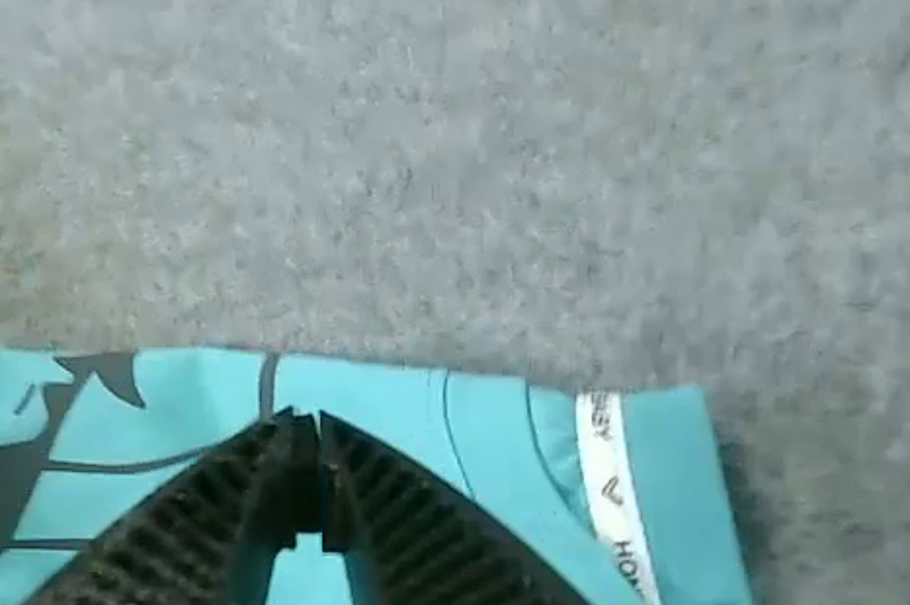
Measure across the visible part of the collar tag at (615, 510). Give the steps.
True size ≈ 4.3 cm
Endpoints: (592, 393), (629, 579)
Size in pixels = √((629 − 592)² + (579 − 393)²) = 190 px
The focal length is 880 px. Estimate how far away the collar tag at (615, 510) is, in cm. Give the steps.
Distance from the camera = focal length × true size / size in pixels = 880 × 4.3 / 190 = 19.9 cm
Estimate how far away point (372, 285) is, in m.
0.24
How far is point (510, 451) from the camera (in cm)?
21.5
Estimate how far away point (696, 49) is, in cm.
23.9
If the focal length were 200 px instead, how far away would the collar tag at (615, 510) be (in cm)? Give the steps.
Distance from the camera = focal length × true size / size in pixels = 200 × 4.3 / 190 = 4.5 cm
